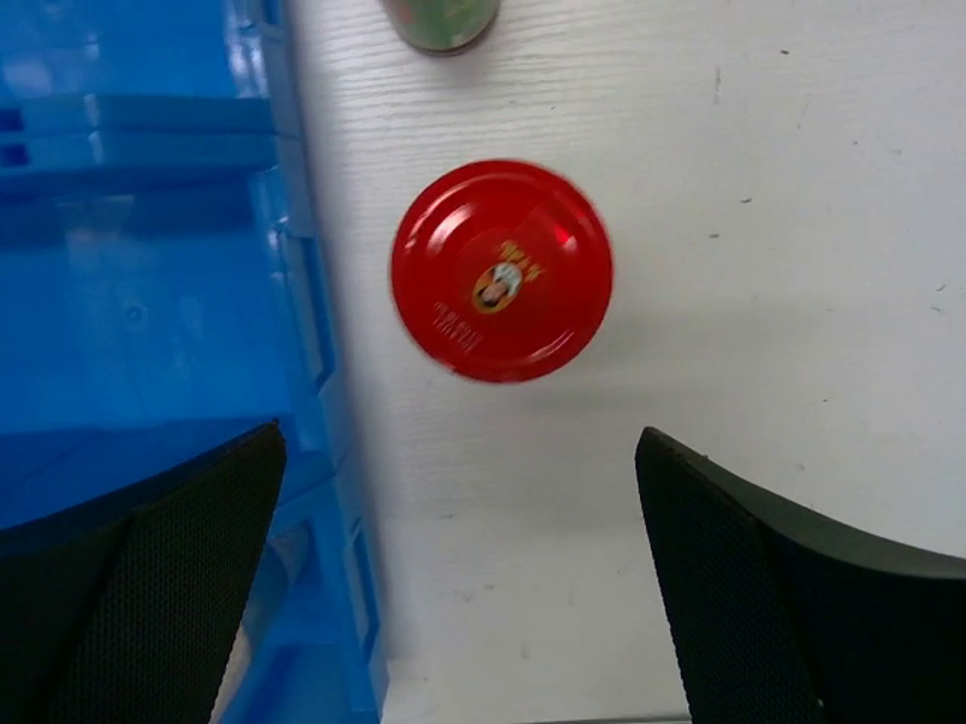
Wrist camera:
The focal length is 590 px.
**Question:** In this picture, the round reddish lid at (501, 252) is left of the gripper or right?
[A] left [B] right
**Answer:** B

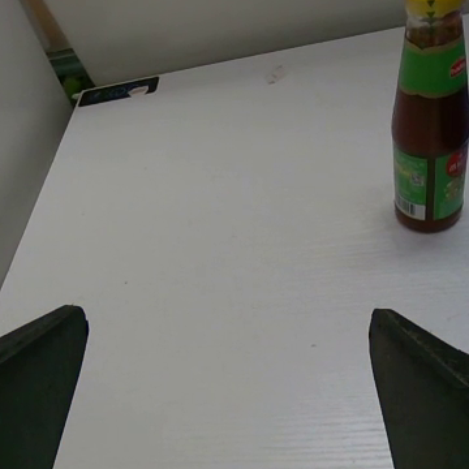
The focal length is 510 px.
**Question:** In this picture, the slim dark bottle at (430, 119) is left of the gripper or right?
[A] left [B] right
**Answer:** B

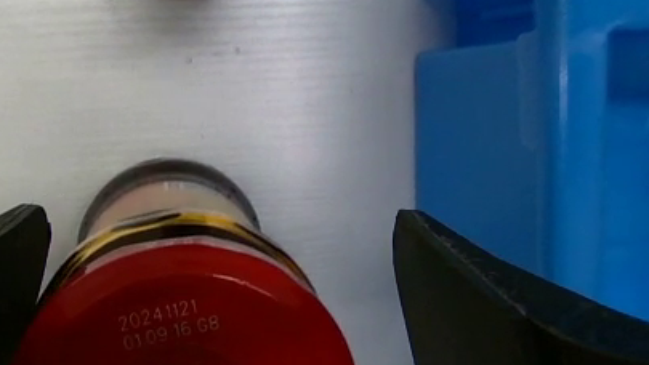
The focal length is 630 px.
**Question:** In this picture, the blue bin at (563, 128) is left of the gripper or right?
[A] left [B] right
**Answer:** B

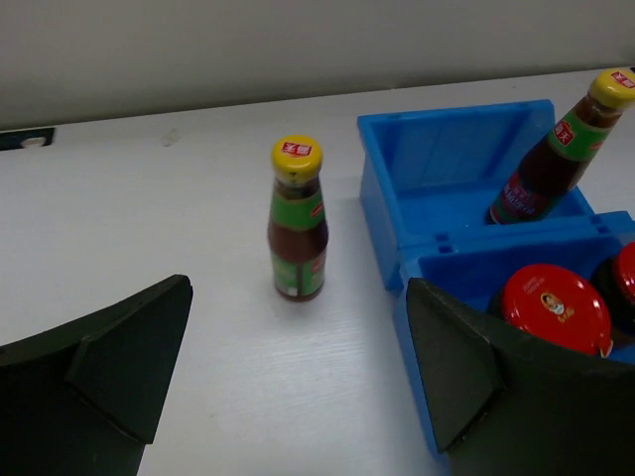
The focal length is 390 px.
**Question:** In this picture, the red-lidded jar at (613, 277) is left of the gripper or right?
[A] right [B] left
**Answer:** A

